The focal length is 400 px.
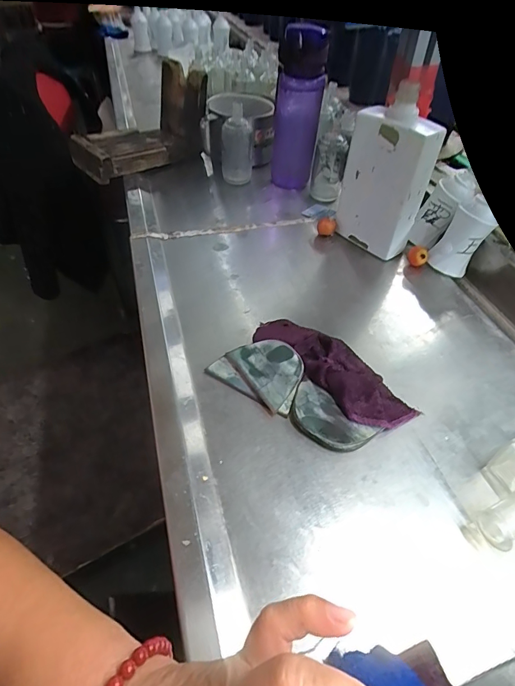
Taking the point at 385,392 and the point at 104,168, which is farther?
the point at 104,168

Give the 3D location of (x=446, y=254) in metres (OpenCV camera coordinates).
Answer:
(0.262, -0.124, 0.553)

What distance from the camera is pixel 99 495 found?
0.918 m

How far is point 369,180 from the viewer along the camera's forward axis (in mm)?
545

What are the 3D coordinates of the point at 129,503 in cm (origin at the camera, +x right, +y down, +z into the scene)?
(-28.8, 36.2, 89.9)

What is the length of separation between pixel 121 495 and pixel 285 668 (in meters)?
0.863

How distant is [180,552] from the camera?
0.295 metres

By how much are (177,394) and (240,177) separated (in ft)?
1.575

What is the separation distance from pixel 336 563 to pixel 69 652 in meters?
0.184

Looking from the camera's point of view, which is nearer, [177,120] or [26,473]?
[177,120]

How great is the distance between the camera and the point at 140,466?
94.7 cm

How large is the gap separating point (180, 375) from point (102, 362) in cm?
83.6

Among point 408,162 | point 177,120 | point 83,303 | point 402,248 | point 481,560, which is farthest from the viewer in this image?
point 83,303

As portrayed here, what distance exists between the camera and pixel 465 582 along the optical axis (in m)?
0.295

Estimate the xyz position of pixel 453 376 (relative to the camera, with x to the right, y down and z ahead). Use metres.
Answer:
(0.217, 0.037, 0.443)

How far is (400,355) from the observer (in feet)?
1.502

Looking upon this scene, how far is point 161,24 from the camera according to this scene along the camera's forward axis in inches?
52.21

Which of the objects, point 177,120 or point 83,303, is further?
point 83,303

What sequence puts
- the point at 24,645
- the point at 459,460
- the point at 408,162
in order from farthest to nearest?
the point at 408,162 → the point at 459,460 → the point at 24,645

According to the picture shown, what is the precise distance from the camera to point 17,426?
1.020 m

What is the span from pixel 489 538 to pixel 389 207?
0.406 meters

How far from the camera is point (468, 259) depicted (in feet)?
1.824

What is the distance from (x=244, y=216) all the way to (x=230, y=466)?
0.495 metres
